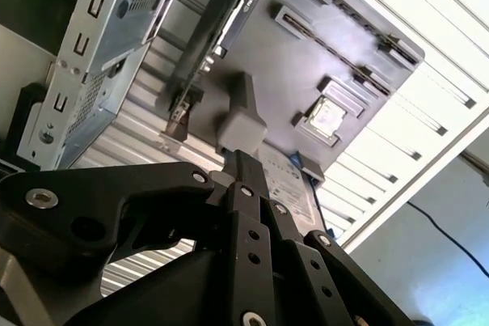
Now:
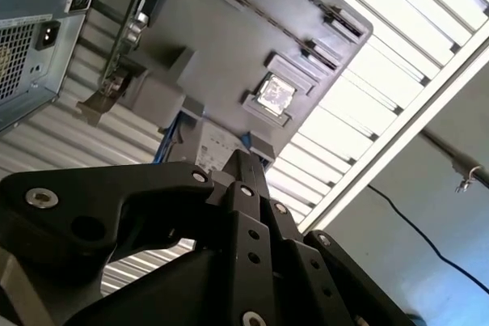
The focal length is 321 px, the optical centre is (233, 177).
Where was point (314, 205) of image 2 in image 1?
[354, 221]
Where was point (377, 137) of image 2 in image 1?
[419, 156]
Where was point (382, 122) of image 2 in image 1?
[425, 141]
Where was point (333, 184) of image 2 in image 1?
[373, 201]
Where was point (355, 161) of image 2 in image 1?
[396, 179]
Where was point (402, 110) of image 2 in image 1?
[445, 130]
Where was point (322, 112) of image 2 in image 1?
[370, 134]
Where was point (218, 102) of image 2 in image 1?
[271, 123]
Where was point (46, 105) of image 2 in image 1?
[109, 128]
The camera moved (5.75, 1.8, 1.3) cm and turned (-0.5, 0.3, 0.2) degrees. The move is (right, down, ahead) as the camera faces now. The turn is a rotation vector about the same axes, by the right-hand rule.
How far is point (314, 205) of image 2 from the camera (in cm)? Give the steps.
Match in image 1: (354, 221)
Lens distortion: small
Without the rotation = (354, 221) rotated by (0.5, -0.3, -0.2) degrees = (352, 218)
Disparity in x = 352 - 314 = 38 px
Pixels from centre = 352 - 233 = 119 px
Depth = (focal length * move right - pixels from centre * move ahead) / disparity = (321 * 5.75 - 119 * 1.3) / 38 = (1845.75 - 154.7) / 38 = 1691.05 / 38 = 44.5 cm
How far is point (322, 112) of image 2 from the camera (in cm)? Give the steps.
Match in image 1: (370, 134)
Lens distortion: small
Without the rotation = (370, 134) rotated by (0.5, -0.3, -0.2) degrees = (368, 131)
Disparity in x = 368 - 322 = 46 px
Pixels from centre = 368 - 233 = 135 px
Depth = (focal length * move right - pixels from centre * move ahead) / disparity = (321 * 5.75 - 135 * 1.3) / 46 = (1845.75 - 175.5) / 46 = 1670.25 / 46 = 36.3 cm
